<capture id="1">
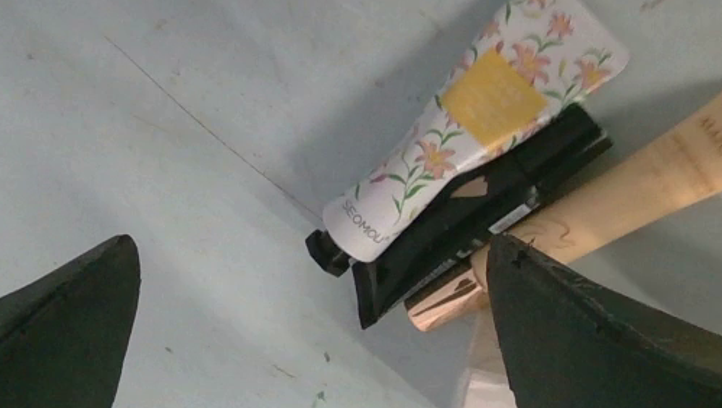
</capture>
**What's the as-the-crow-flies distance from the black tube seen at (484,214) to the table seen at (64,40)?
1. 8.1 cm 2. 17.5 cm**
2

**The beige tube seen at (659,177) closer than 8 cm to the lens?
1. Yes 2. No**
2

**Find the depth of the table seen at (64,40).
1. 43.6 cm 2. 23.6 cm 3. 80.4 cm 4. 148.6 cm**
2

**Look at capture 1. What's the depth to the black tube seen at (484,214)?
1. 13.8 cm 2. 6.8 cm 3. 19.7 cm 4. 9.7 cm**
3

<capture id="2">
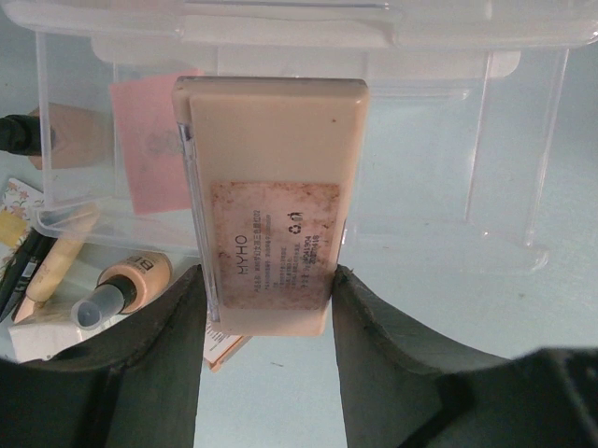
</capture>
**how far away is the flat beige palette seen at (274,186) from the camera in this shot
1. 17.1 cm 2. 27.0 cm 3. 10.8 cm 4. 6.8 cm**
3

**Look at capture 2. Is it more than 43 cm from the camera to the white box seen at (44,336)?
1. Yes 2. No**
2

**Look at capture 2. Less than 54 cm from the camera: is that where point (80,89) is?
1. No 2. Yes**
2

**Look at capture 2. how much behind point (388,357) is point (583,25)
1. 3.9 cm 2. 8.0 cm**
2

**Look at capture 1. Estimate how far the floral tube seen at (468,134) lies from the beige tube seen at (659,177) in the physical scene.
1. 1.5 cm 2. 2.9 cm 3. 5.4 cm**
3

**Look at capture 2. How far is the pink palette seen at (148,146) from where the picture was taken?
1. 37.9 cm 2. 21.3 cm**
2

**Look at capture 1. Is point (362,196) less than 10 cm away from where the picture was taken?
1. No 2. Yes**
1

